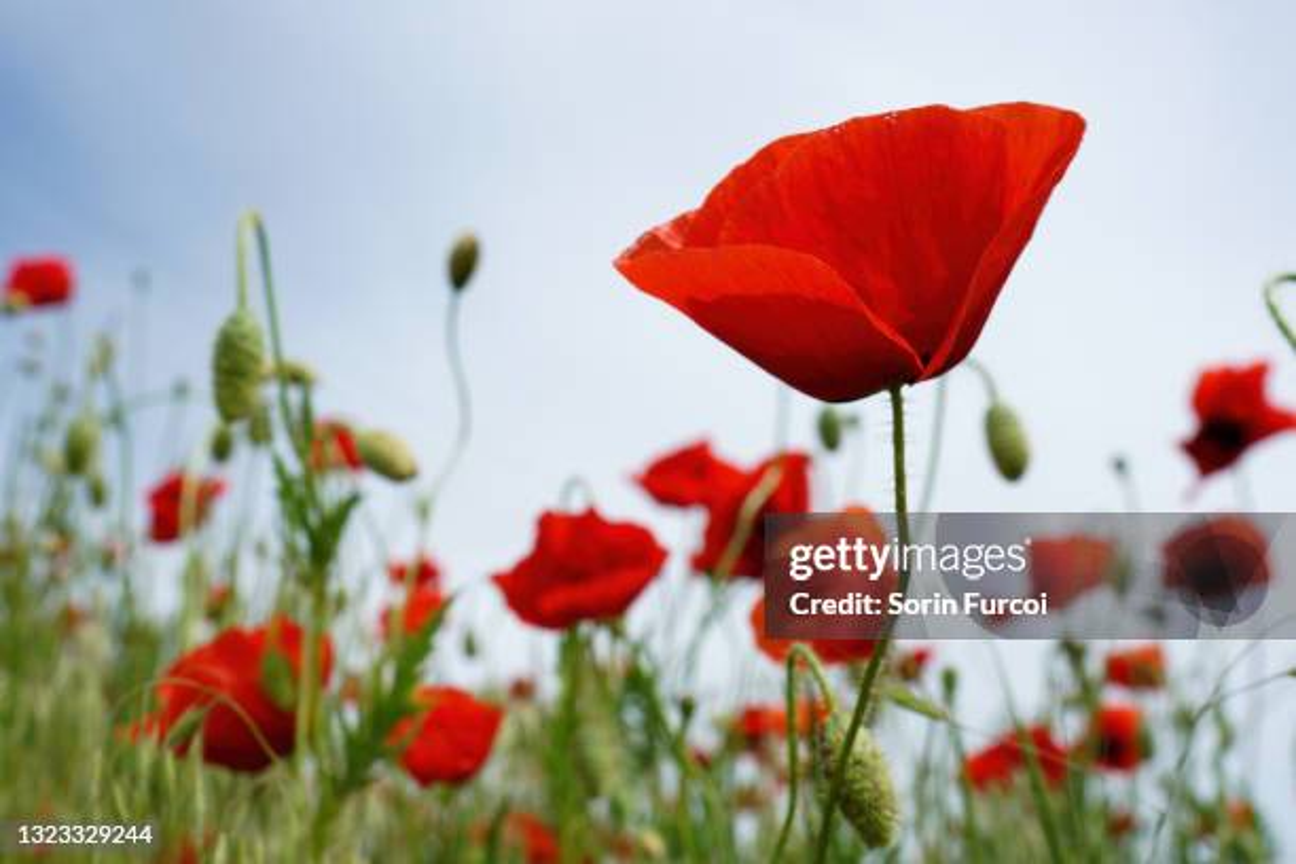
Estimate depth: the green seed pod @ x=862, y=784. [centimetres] 27.9 cm
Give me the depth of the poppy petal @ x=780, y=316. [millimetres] 256 mm
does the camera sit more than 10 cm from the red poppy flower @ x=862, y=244 Yep
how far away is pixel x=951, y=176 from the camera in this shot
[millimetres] 256 mm
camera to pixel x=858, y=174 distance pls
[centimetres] 25.6 cm
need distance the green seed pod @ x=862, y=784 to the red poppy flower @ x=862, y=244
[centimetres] 8.2 cm
